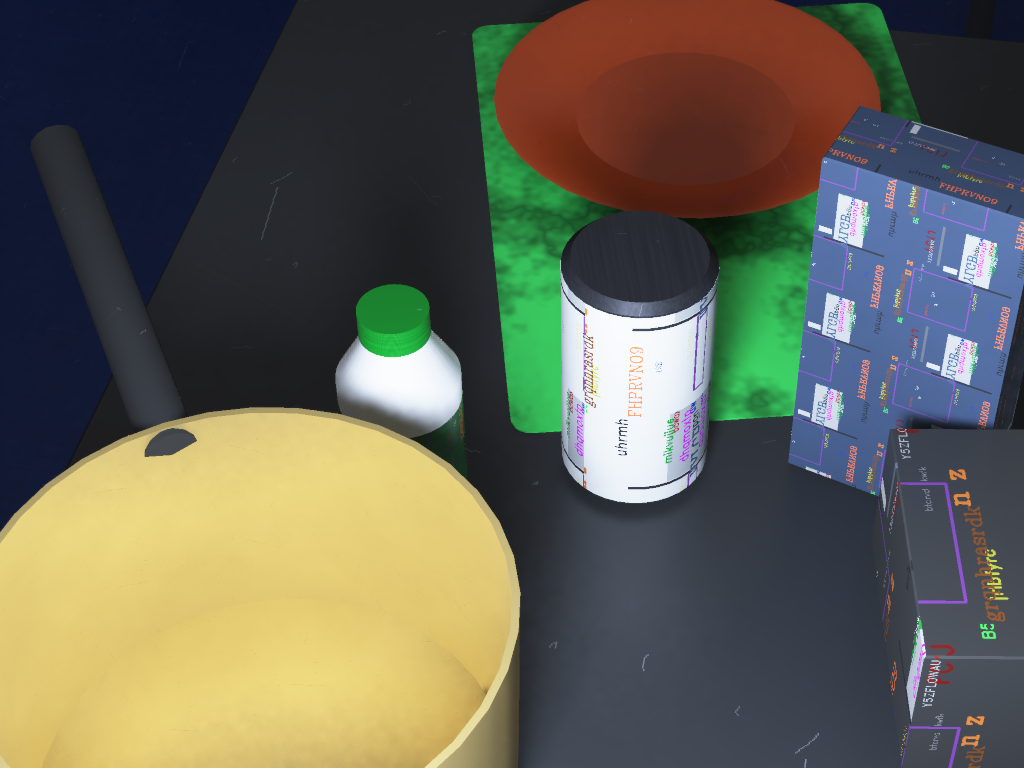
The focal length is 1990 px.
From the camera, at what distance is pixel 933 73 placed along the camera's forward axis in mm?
1116

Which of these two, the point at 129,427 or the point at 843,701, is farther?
the point at 129,427

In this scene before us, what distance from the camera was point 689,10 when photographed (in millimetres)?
1139

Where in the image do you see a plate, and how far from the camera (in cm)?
(682, 103), 109.4 cm

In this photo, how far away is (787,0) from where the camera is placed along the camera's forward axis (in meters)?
2.26

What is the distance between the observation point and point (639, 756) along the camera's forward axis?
796 mm

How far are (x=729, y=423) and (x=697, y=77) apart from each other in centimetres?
26.4

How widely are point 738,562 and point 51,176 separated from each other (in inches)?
13.35

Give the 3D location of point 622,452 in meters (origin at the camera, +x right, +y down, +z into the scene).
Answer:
(0.048, 0.030, 0.863)

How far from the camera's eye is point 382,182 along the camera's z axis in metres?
1.06

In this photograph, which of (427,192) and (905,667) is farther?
(427,192)

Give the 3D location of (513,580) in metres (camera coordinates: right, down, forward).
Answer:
(0.001, 0.071, 0.714)

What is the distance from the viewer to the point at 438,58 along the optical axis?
113.7cm

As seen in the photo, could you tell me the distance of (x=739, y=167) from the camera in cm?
105.3

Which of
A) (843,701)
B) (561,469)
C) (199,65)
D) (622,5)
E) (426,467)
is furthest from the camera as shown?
(199,65)

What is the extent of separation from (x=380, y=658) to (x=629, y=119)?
38.3 cm

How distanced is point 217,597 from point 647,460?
0.19 m

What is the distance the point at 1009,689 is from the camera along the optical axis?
2.463ft
